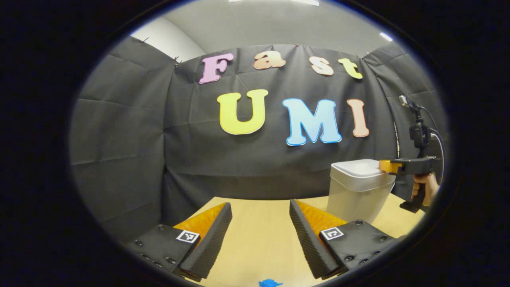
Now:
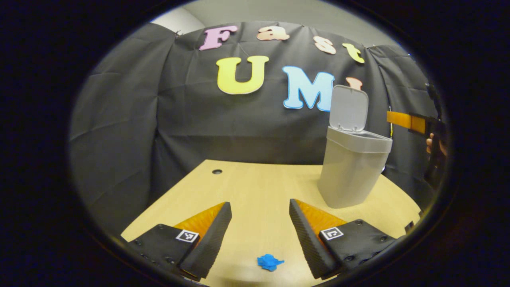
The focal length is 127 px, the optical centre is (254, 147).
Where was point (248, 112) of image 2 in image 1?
[252, 151]
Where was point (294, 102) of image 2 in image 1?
[297, 138]
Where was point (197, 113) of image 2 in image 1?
[202, 153]
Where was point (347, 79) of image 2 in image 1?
[348, 101]
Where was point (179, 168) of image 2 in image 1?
[189, 203]
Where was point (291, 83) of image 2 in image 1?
[292, 119]
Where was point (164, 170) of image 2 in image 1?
[174, 203]
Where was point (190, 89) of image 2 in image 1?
[194, 129]
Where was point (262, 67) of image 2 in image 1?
[262, 102]
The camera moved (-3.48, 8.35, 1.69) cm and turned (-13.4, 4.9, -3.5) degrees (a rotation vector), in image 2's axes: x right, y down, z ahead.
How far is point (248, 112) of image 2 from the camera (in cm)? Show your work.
Same point in image 1: (252, 151)
Lens distortion: too large to triangulate
Depth ≈ 70.4 cm
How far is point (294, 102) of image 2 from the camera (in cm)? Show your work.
Same point in image 1: (297, 138)
Lens distortion: too large to triangulate
Depth ≈ 66.2 cm
